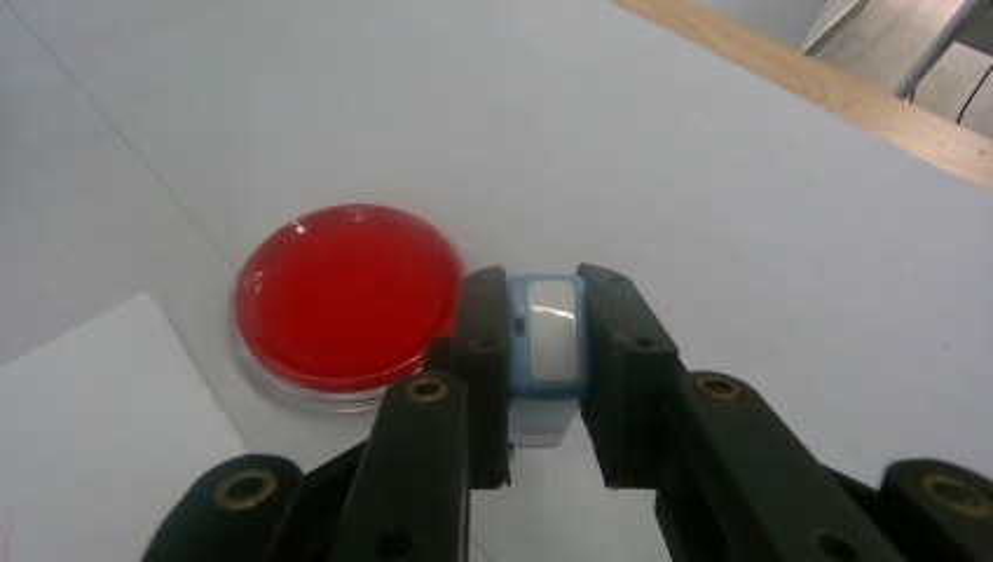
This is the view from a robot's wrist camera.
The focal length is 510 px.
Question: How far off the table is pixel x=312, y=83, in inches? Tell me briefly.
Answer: It's 0.0 inches up.

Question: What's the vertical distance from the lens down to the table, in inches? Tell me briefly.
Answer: The camera is at 6.3 inches.

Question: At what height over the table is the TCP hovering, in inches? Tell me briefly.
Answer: I'd estimate 2.6 inches.

